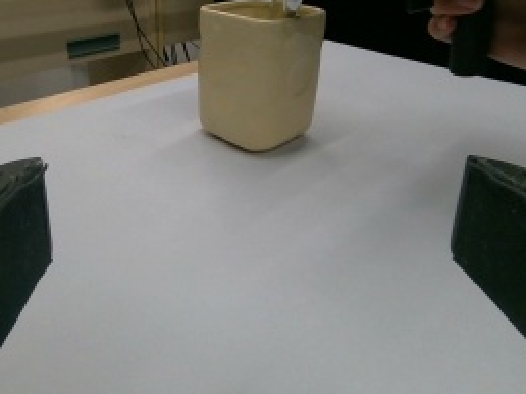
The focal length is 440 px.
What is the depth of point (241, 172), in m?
0.34
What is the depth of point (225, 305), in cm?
22.5
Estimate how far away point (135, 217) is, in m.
0.29
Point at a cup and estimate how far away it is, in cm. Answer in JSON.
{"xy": [259, 54], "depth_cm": 32.5}
